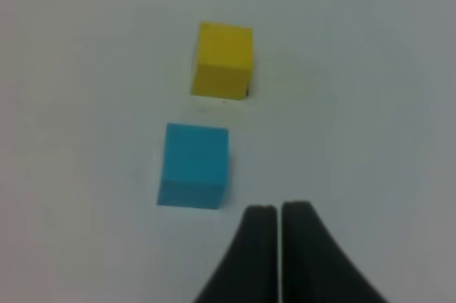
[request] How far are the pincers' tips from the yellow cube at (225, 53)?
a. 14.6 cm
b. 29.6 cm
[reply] b.
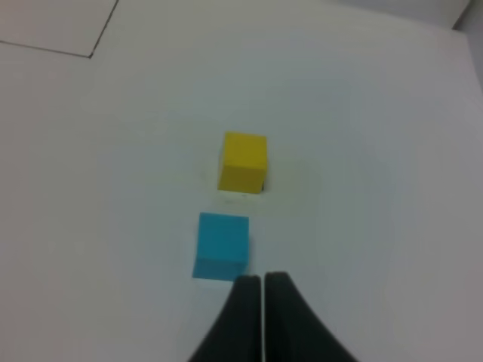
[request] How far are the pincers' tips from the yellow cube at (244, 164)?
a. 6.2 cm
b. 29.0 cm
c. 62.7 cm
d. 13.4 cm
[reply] b.
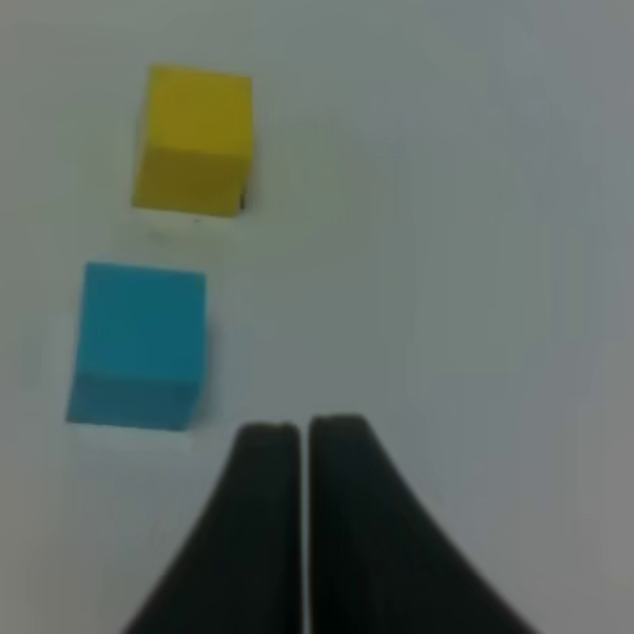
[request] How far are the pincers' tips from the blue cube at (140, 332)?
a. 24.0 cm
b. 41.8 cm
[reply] a.
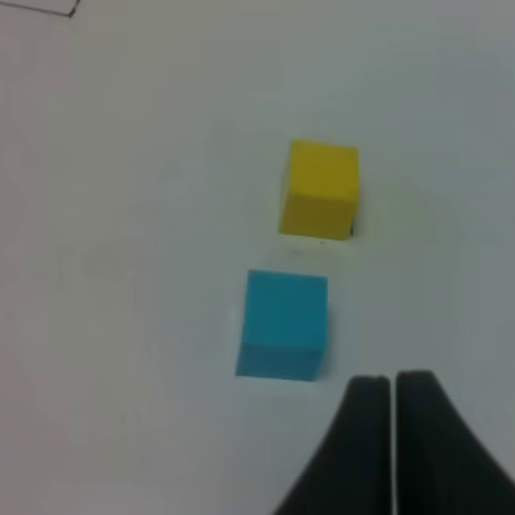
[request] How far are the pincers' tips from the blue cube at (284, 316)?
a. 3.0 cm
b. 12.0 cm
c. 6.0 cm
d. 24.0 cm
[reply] d.
